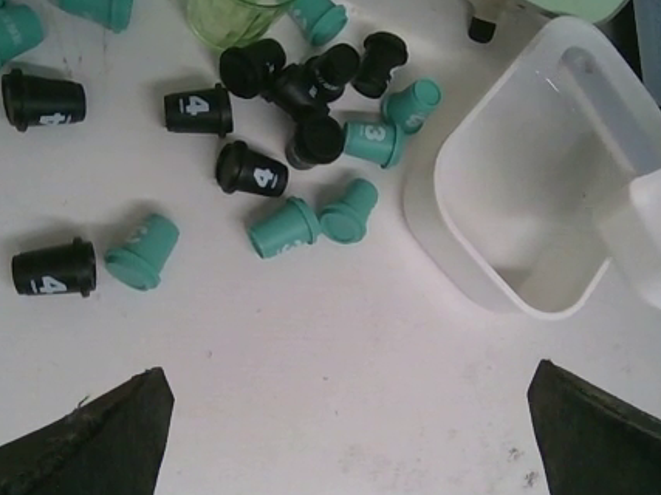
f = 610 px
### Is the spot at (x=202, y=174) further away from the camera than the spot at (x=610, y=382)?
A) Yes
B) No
B

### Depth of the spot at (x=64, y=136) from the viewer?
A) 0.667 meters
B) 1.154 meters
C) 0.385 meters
C

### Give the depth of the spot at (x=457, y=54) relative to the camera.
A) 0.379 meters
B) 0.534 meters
B

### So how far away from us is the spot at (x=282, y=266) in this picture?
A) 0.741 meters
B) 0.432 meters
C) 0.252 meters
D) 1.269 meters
B

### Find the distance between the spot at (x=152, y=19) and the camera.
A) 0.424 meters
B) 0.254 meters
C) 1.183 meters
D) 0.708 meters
A

